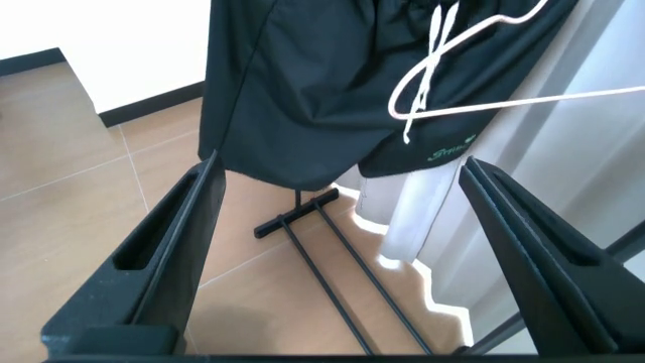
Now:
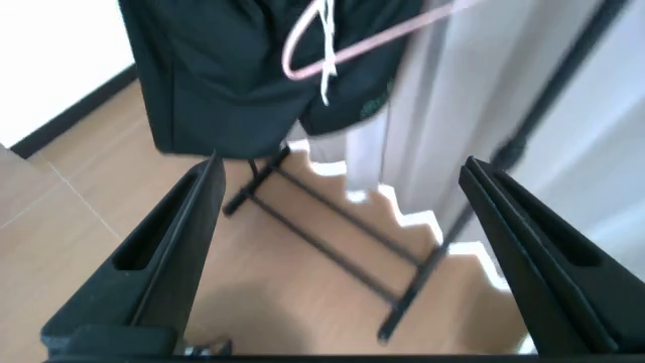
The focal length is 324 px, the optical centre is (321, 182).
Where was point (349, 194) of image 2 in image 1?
[382, 257]
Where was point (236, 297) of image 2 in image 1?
[235, 322]
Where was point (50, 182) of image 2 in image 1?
[117, 152]
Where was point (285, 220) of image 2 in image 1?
[311, 261]
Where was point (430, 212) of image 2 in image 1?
[466, 310]
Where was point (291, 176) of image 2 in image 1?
[331, 220]
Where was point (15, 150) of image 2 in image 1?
[102, 117]
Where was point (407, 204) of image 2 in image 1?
[442, 290]
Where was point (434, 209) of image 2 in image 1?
[471, 308]
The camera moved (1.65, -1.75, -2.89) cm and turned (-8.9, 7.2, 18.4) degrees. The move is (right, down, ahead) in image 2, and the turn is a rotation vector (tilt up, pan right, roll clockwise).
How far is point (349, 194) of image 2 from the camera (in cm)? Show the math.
Same point in image 1: (382, 257)
Lens distortion: small
Without the rotation = (382, 257) rotated by (8.9, -7.2, -18.4) degrees = (352, 190)
Parallax in y = 190 - 194 = -4 px, too small to triangulate
Depth ≈ 136.4 cm
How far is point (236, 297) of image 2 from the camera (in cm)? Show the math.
Same point in image 1: (235, 322)
Lens distortion: small
Without the rotation = (235, 322) rotated by (8.9, -7.2, -18.4) degrees = (237, 295)
Parallax in y = 295 - 297 = -2 px, too small to triangulate
Depth ≈ 117.1 cm
